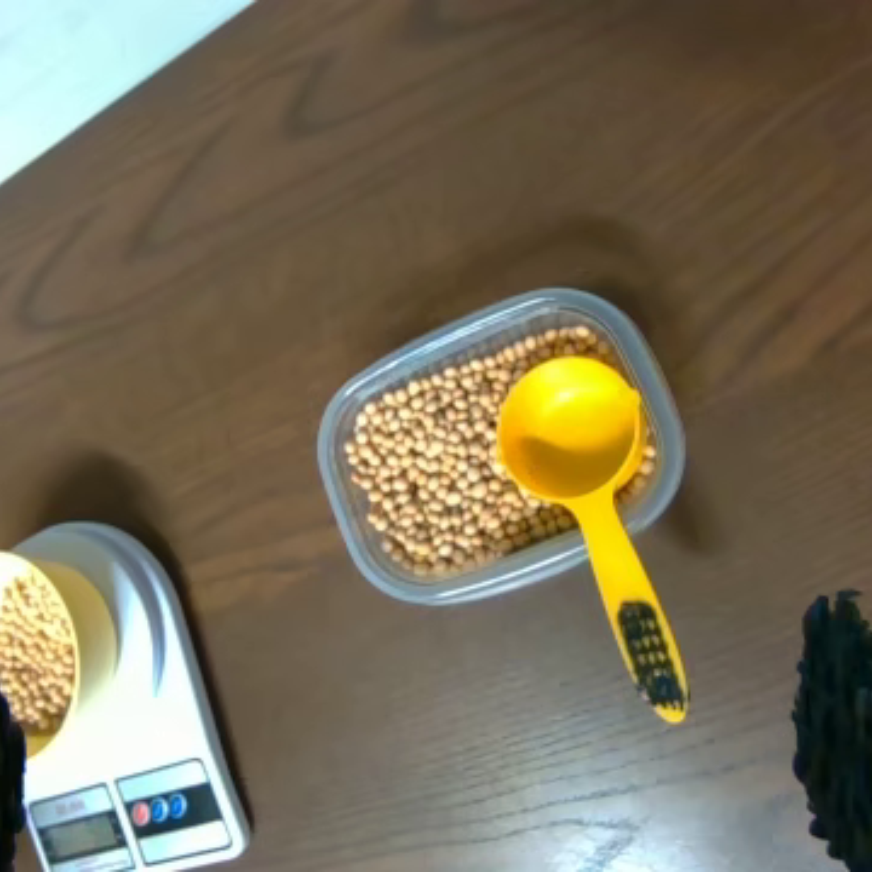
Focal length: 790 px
Does the end effector need a leftward or rightward shift to align with the white scale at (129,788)?
left
lateral offset of the yellow scoop from the gripper fingers? Report lengths in centimeters.
right by 8.7 cm
Would the gripper still be short of the yellow scoop after advancing 59 cm in the direction it points? Answer yes or no.
no
Along the gripper's pointing direction, would the white scale lie beyond a 10 cm advance? Answer yes or no.
yes
